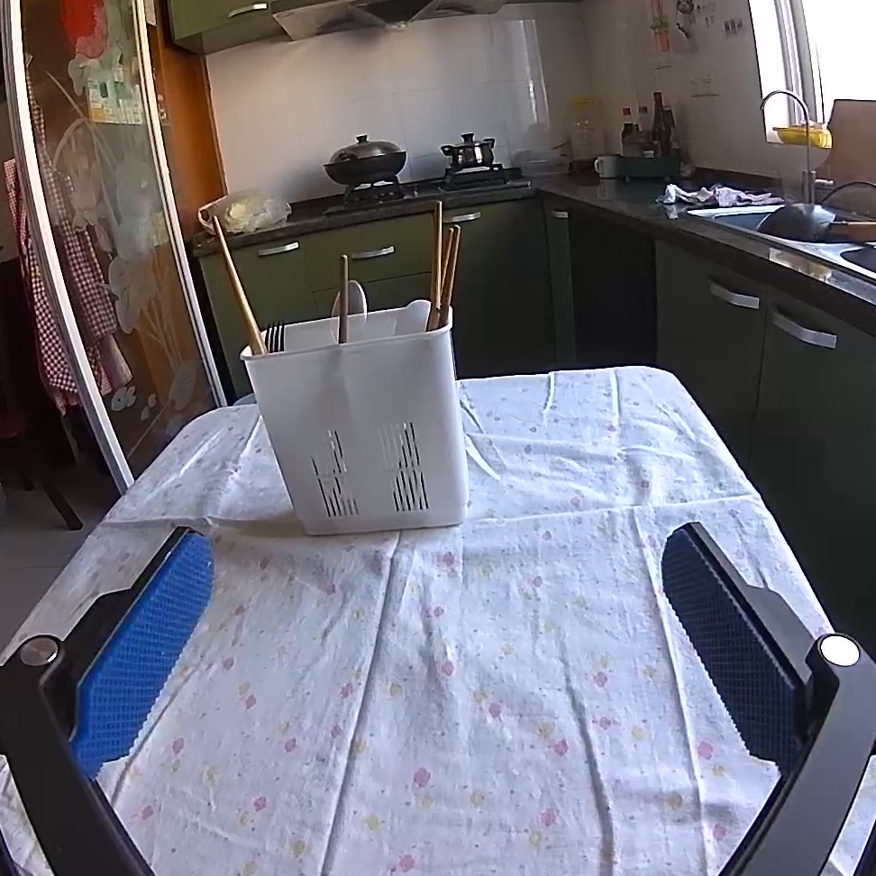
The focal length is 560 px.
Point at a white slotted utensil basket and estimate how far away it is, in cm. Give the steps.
Location: (362, 419)
Edge pixels: (271, 443), (458, 408)
Size in the image = √((458 - 271)² + (443 - 408)²) = 190 px
Physical size ≈ 13.8 cm
Distance = focal length × physical size / size in the image = 560 × 13.8 / 190 = 40.7 cm
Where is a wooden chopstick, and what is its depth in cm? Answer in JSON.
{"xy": [252, 330], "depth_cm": 38.6}
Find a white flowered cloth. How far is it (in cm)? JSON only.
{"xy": [447, 741], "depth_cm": 24.9}
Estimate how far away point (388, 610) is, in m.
0.34
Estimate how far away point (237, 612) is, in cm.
35.7
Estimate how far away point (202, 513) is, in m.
0.48
